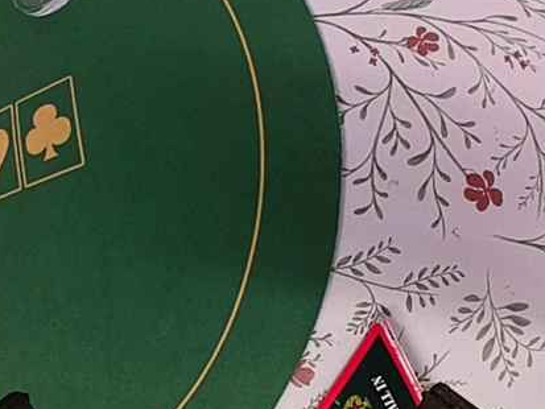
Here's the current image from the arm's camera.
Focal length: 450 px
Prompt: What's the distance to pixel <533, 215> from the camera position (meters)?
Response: 0.184 m

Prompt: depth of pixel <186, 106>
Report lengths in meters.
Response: 0.215 m

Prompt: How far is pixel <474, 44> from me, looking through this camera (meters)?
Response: 0.196 m

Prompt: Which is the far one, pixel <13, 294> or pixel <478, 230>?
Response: pixel <13, 294>

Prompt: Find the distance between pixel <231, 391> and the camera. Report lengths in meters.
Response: 0.197 m

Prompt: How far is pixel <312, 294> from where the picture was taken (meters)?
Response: 0.196 m

